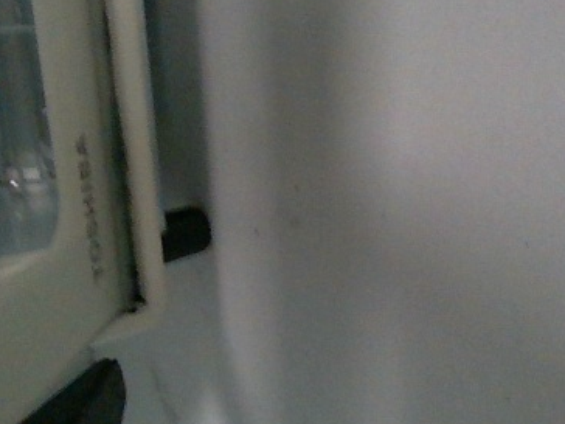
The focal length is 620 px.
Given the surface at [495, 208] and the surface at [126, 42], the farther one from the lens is the surface at [126, 42].
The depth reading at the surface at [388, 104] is 13 cm.
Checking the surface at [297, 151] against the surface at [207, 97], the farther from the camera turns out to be the surface at [207, 97].
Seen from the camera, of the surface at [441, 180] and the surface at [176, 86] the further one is the surface at [176, 86].
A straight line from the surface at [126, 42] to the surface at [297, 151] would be 5 cm long.
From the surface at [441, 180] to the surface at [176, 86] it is 12 cm.
